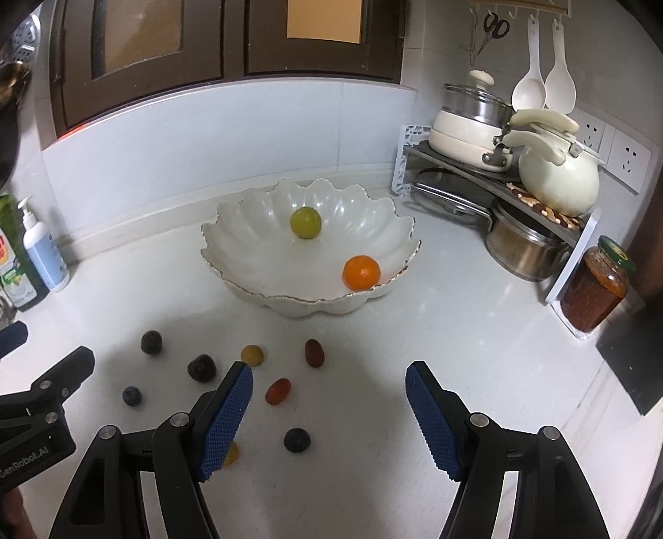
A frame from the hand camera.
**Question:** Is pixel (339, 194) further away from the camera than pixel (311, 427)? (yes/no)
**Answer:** Yes.

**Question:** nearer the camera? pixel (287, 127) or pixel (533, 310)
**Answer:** pixel (533, 310)

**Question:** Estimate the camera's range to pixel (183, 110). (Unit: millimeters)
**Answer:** 350

